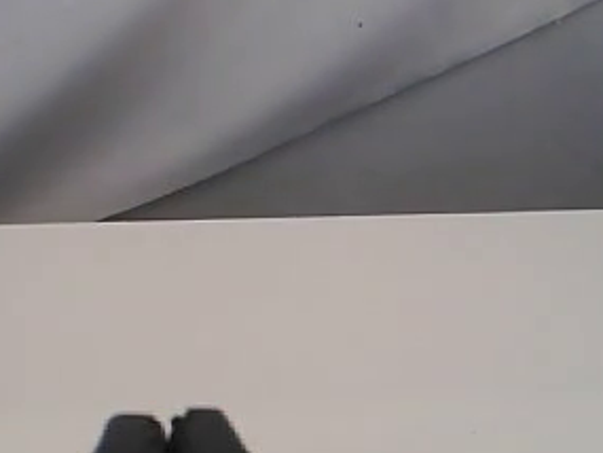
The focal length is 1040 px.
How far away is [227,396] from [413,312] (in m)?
0.13

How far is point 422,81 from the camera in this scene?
98.3 cm

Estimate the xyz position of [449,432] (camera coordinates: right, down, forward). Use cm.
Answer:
(6.7, 9.5, 49.1)

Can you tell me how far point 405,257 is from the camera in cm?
65.9

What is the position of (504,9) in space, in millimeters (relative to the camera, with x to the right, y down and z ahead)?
(176, -191, 965)

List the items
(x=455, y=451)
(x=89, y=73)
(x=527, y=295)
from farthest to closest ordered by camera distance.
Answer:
(x=89, y=73) → (x=527, y=295) → (x=455, y=451)

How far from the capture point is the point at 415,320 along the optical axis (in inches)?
23.11

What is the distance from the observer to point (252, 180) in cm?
99.5

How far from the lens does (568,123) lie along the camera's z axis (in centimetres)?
102.1

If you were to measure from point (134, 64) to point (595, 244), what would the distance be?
441 mm

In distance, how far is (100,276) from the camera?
624 mm

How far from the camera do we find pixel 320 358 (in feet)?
1.79

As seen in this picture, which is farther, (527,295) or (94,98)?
(94,98)

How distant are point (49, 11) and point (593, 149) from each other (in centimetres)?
52.3

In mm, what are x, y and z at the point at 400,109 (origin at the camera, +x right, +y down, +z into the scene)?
(90, -108, 989)

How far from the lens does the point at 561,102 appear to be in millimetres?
1011

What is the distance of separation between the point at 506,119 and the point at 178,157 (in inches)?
12.07

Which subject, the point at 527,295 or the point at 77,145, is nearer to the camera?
the point at 527,295

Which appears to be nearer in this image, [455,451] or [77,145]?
[455,451]

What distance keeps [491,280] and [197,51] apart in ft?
1.33

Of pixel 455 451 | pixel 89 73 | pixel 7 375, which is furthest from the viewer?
pixel 89 73

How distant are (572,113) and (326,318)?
20.20 inches

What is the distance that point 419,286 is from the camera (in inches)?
24.57
